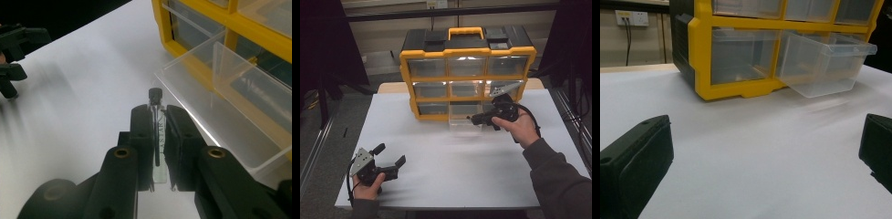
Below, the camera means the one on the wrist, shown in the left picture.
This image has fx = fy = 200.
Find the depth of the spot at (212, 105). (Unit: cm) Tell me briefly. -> The camera is 27.6 cm from the spot at (212, 105).
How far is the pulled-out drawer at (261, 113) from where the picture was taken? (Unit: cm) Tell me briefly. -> Close to 20.0 cm.
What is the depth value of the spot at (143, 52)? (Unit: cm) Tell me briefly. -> About 37.0 cm.
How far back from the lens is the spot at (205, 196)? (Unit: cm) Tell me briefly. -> It's roughly 6.5 cm from the lens.
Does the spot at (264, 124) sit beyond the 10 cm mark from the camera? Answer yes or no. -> yes
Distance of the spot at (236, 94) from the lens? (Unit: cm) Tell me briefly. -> About 22.2 cm from the camera.
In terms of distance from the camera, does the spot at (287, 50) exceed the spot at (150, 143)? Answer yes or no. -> yes
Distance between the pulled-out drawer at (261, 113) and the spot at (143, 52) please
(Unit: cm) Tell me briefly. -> About 23.5 cm, straight-line.
